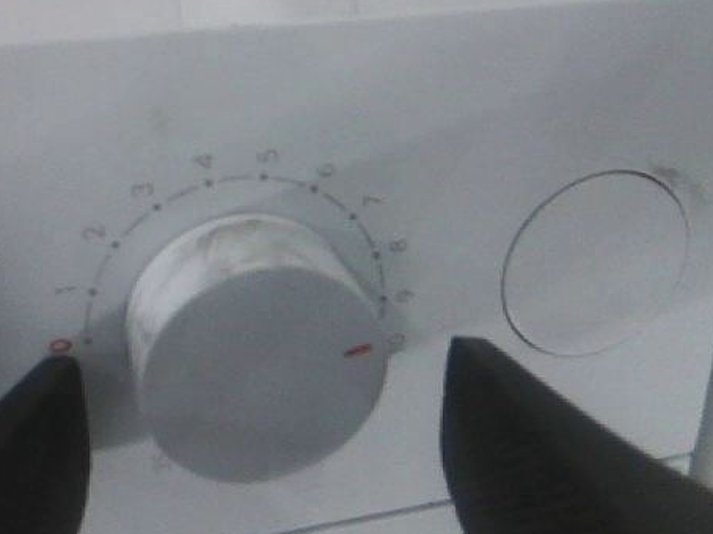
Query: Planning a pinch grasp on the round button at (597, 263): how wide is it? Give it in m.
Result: 0.035
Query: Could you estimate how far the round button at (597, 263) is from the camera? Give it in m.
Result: 0.134
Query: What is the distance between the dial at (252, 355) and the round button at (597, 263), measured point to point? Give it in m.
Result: 0.065
